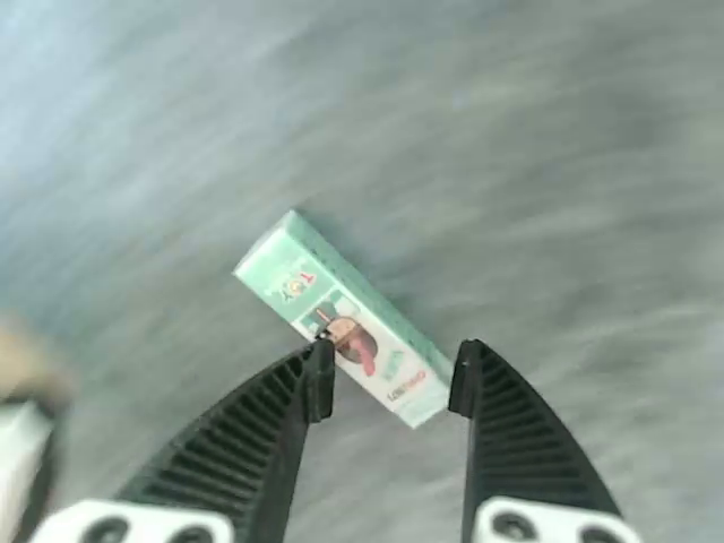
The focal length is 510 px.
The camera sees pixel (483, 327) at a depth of 13.2 cm.
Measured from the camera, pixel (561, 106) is 11.1 cm away.
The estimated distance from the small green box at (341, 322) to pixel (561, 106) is 6.8 cm.
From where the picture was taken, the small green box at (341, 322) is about 11.9 cm away.
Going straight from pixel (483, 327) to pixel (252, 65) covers 8.3 cm.
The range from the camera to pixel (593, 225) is 12.2 cm.
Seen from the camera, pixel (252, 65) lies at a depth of 10.8 cm.
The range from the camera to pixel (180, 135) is 11.3 cm.
